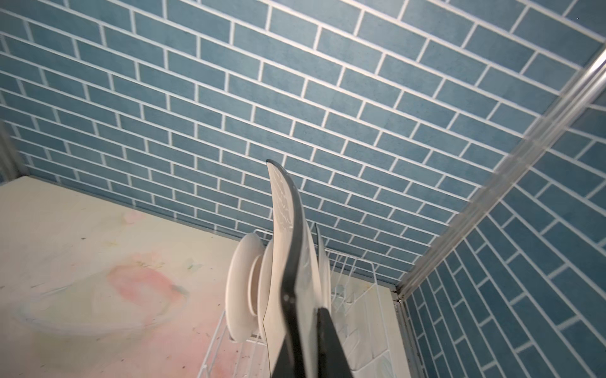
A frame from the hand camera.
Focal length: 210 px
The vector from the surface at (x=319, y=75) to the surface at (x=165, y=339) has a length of 577 millimetres.
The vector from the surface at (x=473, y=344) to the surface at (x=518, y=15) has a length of 600 millimetres.
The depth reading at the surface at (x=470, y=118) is 449 millimetres.
